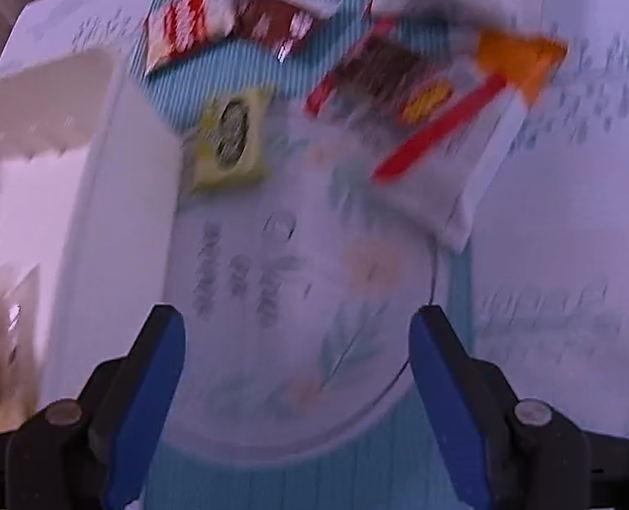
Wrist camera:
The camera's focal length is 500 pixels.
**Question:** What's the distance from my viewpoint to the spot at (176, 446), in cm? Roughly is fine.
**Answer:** 25

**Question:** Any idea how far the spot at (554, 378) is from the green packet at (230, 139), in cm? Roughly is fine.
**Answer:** 21

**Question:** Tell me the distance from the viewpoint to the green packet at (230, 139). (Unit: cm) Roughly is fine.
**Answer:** 27

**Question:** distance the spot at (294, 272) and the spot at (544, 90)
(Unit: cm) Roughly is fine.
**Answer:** 17

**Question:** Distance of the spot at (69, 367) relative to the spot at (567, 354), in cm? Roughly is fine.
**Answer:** 22

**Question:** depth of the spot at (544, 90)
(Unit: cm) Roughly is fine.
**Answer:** 24

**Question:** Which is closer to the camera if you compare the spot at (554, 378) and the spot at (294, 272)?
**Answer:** spot at (554, 378)

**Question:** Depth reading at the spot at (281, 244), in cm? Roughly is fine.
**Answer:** 26

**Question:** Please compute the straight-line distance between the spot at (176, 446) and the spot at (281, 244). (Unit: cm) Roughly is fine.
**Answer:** 12

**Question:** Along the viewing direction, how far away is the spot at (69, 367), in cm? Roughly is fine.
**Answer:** 19

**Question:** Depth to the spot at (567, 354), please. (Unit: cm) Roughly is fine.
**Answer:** 21

